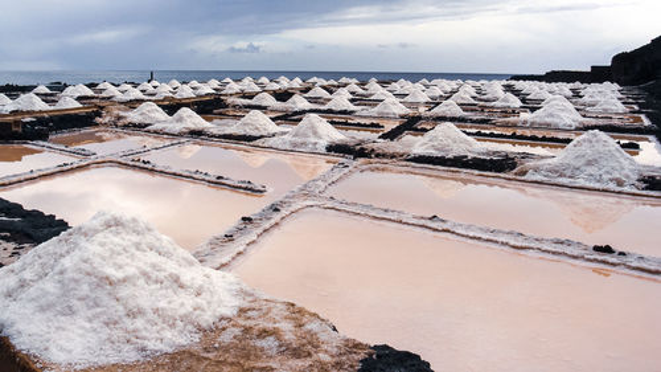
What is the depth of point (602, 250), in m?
5.12
